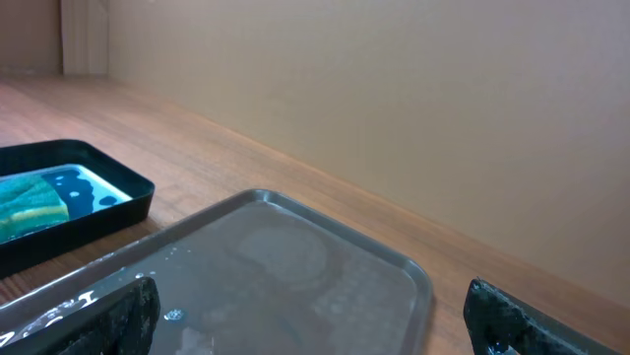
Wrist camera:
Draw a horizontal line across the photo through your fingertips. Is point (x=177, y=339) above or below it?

Point (x=177, y=339) appears below the fingertips in the photo.

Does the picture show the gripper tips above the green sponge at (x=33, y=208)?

No.

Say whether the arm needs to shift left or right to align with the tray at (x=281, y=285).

Should be left.

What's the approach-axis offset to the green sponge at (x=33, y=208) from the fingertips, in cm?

Around 21.4 cm forward.

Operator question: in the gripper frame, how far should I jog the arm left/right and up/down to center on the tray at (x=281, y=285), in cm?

The in-plane displacement from the gripper axis to the tray at (x=281, y=285) amounts to 3.6 cm to the left and 18.8 cm down.

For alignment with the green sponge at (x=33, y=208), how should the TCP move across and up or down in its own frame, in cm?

Go 29.3 cm to the left and 9.7 cm down.

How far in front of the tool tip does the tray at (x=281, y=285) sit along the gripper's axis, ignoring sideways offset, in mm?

202 mm forward.

